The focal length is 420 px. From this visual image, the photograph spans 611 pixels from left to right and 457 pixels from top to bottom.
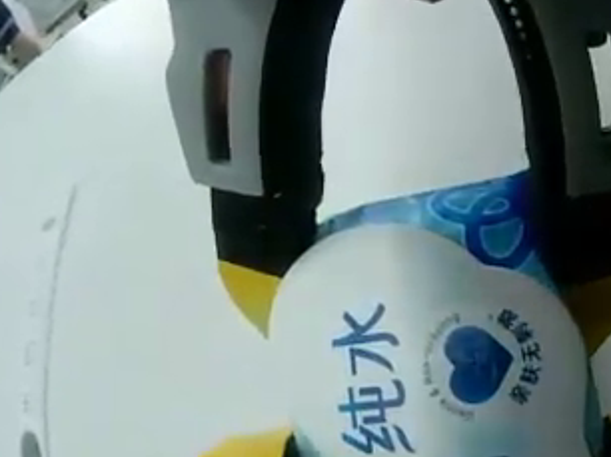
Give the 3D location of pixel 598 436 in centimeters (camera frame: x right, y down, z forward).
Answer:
(6.2, 4.8, 7.0)

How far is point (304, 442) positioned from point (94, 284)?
26.8cm

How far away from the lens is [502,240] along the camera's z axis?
0.088 metres

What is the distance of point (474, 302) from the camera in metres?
0.085

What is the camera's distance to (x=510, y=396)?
7.4cm

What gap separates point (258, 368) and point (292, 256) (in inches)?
5.21

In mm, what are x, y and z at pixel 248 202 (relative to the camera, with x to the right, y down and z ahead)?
(-14, -6, 100)

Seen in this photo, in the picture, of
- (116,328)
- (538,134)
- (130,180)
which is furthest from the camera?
(130,180)

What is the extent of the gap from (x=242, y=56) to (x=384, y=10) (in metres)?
0.285

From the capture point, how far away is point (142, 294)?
0.275 m

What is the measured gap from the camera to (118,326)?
27.4 cm

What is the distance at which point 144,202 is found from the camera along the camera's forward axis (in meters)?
0.315

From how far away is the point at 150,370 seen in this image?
0.247 metres

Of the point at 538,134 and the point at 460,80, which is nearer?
the point at 538,134

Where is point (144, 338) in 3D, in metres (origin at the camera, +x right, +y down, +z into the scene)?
(-0.110, 0.068, 0.259)

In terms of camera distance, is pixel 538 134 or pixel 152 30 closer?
pixel 538 134

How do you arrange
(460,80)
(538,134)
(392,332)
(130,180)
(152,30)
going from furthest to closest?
1. (152,30)
2. (130,180)
3. (460,80)
4. (392,332)
5. (538,134)

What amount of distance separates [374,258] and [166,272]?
208 mm

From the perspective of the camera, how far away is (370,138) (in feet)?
0.836

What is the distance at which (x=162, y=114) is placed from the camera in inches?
14.19

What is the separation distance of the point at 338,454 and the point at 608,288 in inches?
2.86

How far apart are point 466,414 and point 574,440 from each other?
2.5 centimetres
